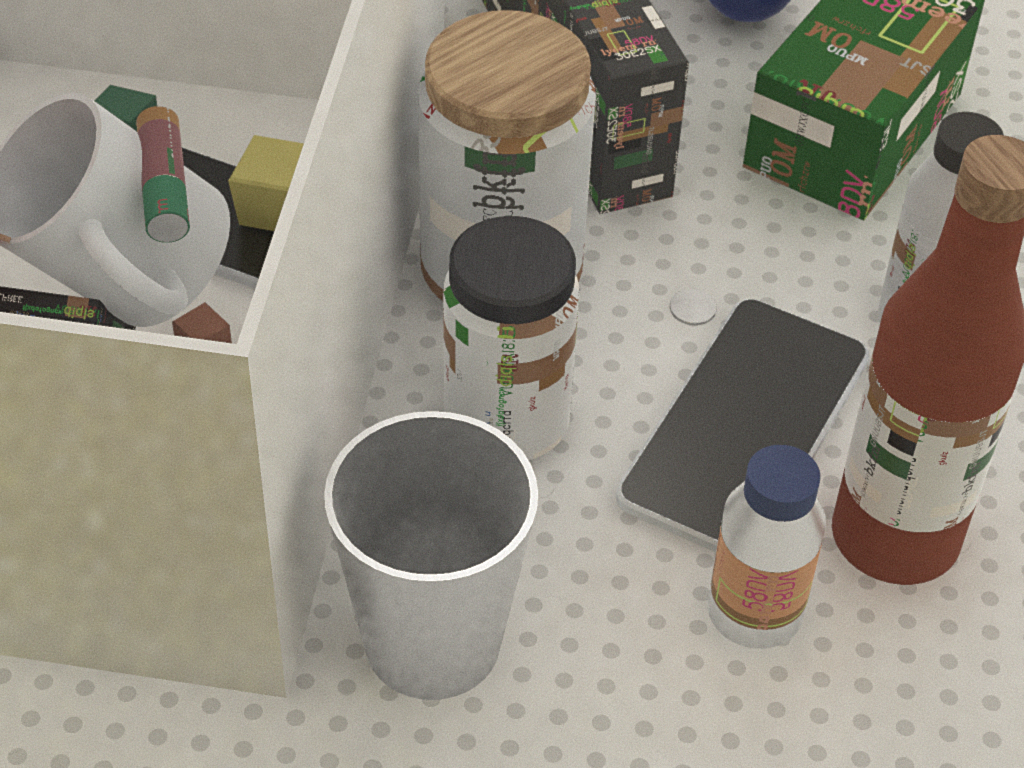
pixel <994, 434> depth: 0.827 meters
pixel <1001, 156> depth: 0.741 meters
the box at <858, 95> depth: 1.009 meters
